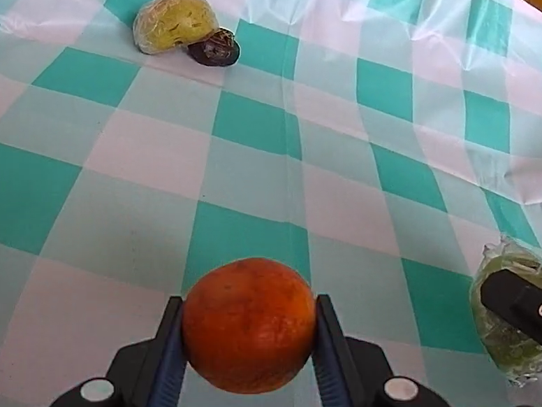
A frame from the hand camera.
**Question:** In this wrist-camera shot, is the teal-and-white cloth at (399, 117) to the right or the left of the small orange at (247, 312)?
**Answer:** right

**Question:** The small orange at (247, 312) is where the teal-and-white cloth at (399, 117) needs to go. Does it have to move closer to the camera or farther from the camera?
**Answer:** closer

**Question:** The teal-and-white cloth at (399, 117) is the goal: which vertical direction on screen gets the small orange at (247, 312) there?
**Answer:** up

**Question:** Is the width of the small orange at (247, 312) shorter than 7 cm?
**Answer:** yep

